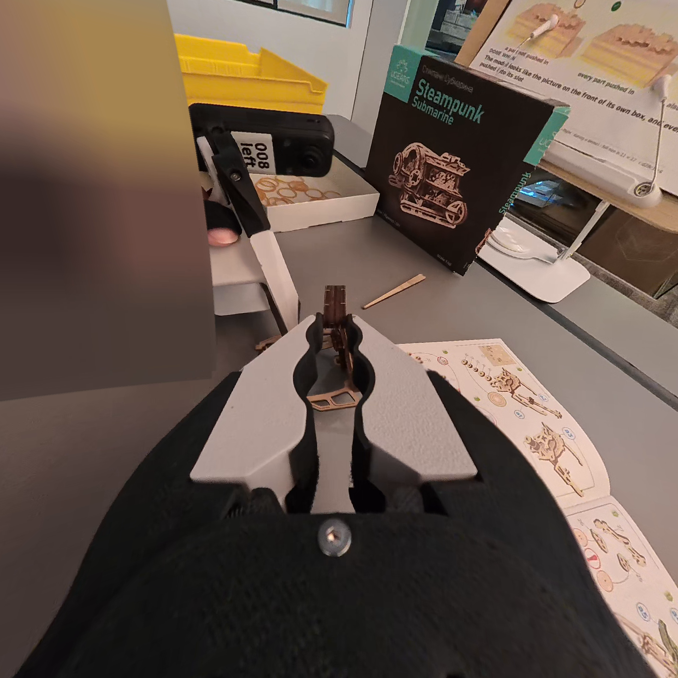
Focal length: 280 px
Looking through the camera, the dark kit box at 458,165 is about 30.4 cm away.
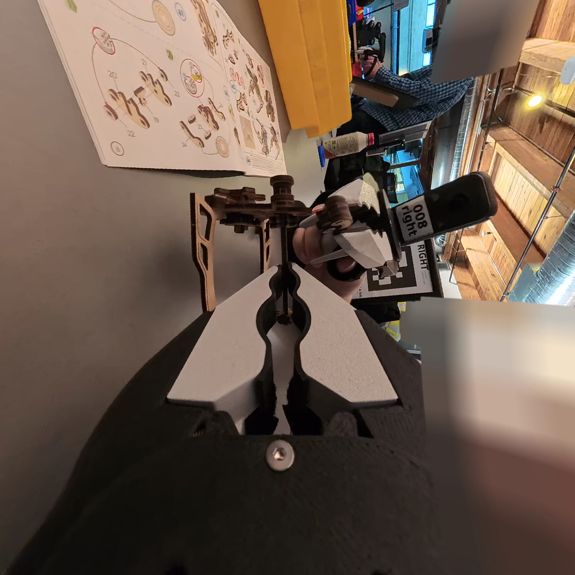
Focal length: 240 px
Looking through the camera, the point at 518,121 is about 417.4 cm away.
